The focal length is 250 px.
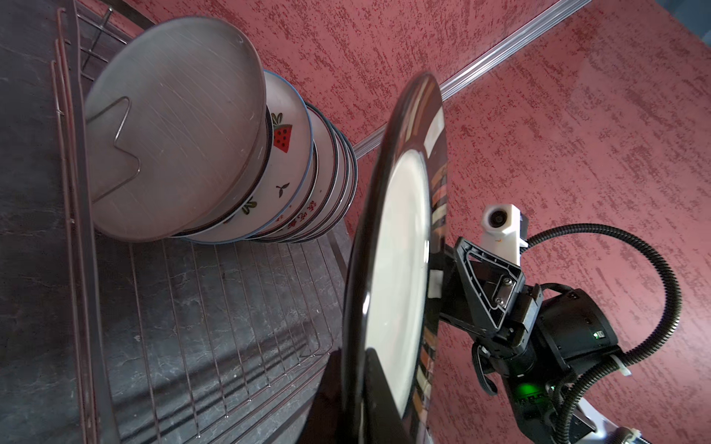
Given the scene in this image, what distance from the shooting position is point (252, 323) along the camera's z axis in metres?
0.349

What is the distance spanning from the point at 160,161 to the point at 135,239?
6.6cm

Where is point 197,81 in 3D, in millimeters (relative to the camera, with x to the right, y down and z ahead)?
(-149, -124, 239)

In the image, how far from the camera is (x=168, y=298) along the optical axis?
27.3 centimetres

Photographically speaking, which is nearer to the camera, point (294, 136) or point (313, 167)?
point (294, 136)

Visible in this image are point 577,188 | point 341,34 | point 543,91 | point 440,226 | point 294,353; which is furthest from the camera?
point 543,91

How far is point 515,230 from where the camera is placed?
27.3 cm

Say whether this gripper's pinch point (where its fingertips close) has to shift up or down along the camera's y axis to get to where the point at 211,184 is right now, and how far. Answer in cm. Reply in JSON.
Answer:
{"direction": "up", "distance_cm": 7.9}

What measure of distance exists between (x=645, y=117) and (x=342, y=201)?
755 millimetres

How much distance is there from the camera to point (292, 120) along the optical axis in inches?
11.57

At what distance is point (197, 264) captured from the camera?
12.55 inches

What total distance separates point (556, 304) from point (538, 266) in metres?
0.445

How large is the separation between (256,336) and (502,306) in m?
0.305

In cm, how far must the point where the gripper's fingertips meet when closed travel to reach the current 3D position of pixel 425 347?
15.3

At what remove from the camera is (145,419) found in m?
0.216

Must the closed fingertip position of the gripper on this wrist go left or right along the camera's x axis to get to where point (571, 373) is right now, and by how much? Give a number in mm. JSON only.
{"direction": "right", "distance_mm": 214}

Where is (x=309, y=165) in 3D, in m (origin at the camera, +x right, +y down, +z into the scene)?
(-0.049, -0.058, 0.280)

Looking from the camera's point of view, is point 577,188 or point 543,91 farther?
point 543,91

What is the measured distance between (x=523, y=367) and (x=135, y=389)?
1.209 feet

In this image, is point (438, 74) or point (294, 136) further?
point (438, 74)

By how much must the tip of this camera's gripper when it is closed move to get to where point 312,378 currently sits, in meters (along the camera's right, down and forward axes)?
(-0.063, 0.182, 0.301)

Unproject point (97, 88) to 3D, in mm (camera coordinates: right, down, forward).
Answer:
(-250, -121, 245)

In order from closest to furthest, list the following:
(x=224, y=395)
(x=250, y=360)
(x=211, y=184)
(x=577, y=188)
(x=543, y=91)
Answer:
1. (x=211, y=184)
2. (x=224, y=395)
3. (x=250, y=360)
4. (x=577, y=188)
5. (x=543, y=91)

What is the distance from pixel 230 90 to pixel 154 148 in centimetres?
8.3

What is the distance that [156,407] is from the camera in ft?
0.741

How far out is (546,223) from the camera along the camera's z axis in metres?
0.634

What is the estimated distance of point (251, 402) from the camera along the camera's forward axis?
302mm
